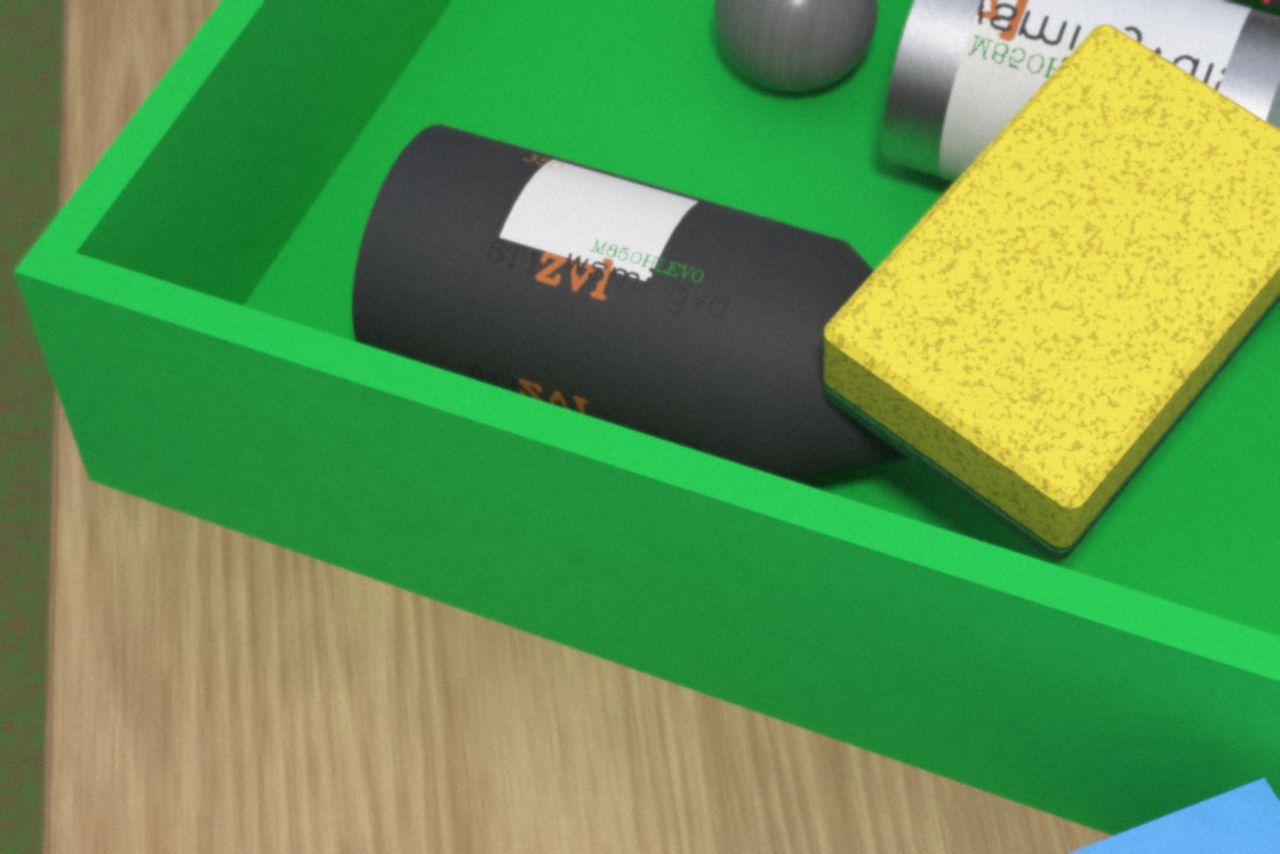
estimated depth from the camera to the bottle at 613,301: 52.7 centimeters
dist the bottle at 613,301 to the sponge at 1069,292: 10.0 centimeters
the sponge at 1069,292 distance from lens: 49.2 centimeters
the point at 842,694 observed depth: 50.7 centimeters
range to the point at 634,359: 52.7 centimeters
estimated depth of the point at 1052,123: 51.0 centimeters
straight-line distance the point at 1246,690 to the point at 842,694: 9.2 centimeters
